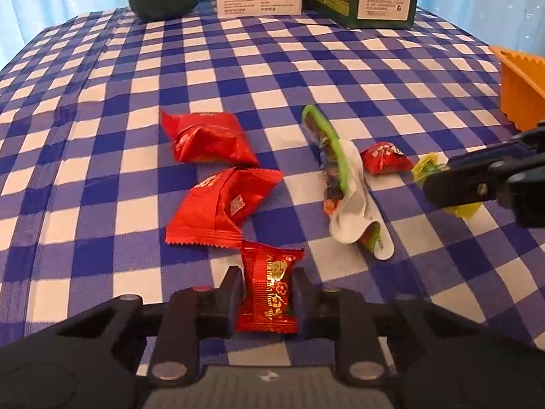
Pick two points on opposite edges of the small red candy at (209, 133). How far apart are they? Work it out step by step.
Actual size ≈ 3.4 cm
Opposite edges: (208, 162), (210, 112)
Size in the image = √((210 - 208)² + (162 - 112)²) = 50 px
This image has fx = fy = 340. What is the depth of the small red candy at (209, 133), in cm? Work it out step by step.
Depth = focal length × actual size / size in the image = 340 × 3.4 / 50 = 23.1 cm
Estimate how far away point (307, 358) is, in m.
0.146
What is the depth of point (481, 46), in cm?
44.2
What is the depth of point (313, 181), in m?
0.228
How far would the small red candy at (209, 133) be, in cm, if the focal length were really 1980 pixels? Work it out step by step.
Depth = focal length × actual size / size in the image = 1980 × 3.4 / 50 = 134.6 cm
